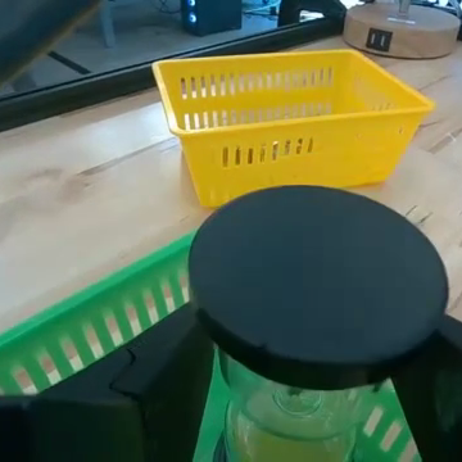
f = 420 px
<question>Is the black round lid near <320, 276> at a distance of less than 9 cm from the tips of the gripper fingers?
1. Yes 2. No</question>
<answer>1. Yes</answer>
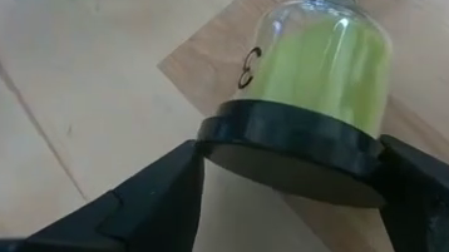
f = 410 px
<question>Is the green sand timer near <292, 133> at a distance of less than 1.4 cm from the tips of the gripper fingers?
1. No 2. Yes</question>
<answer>1. No</answer>
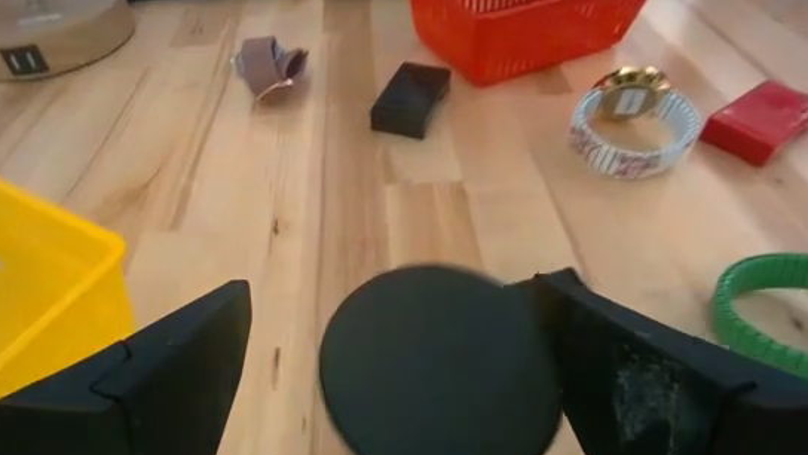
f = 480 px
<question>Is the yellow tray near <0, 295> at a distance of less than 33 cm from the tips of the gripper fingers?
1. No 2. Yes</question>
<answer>2. Yes</answer>
